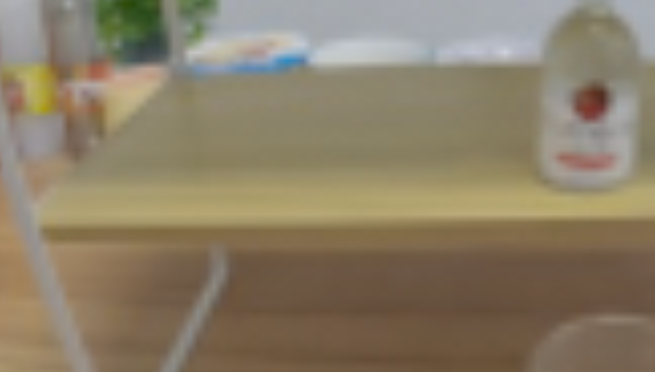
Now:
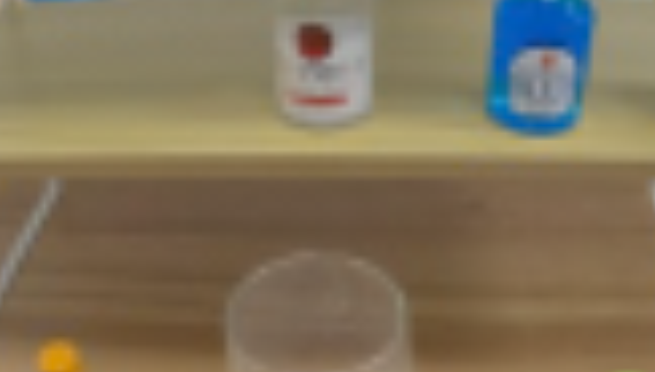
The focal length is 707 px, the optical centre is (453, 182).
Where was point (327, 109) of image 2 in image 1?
[594, 172]
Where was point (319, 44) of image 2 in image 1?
[594, 105]
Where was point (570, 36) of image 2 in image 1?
out of view
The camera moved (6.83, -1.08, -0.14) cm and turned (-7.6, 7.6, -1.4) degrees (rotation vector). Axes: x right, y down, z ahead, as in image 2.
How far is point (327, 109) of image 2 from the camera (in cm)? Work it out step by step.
In image 1: (594, 172)
Lens distortion: small
With the camera's turn undone = (594, 172) rotated by (7.6, -7.6, 1.4) degrees = (501, 81)
Shift in x = 501 − 327 = 174 px
Pixels from centre = 501 − 453 = 48 px
Depth = (focal length × move right − pixels from centre × move ahead) / shift = (707 × 6.83 − 48 × (-0.14)) / 174 = (4828.81 − (-6.72)) / 174 = 4835.53 / 174 = 27.8 cm
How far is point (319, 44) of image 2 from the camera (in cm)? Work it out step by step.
In image 1: (594, 105)
Lens distortion: small
With the camera's turn undone = (594, 105) rotated by (7.6, -7.6, 1.4) degrees = (503, 13)
Shift in x = 503 − 319 = 184 px
Pixels from centre = 503 − 453 = 50 px
Depth = (focal length × move right − pixels from centre × move ahead) / shift = (707 × 6.83 − 50 × (-0.14)) / 184 = (4828.81 − (-7)) / 184 = 4835.81 / 184 = 26.3 cm
